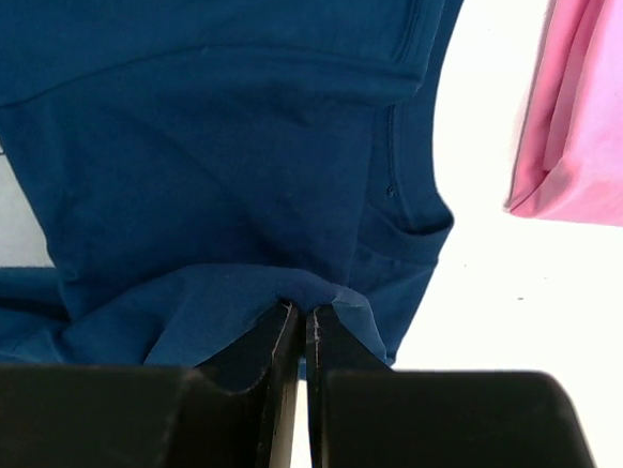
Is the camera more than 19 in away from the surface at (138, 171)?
no

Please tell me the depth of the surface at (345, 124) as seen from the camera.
about 9.1 in

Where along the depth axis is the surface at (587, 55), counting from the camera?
about 8.4 in

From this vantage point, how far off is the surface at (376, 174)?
about 9.6 in

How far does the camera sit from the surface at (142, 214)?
about 9.2 in

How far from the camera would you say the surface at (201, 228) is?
about 9.4 in

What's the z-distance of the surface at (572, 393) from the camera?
about 12.4 in

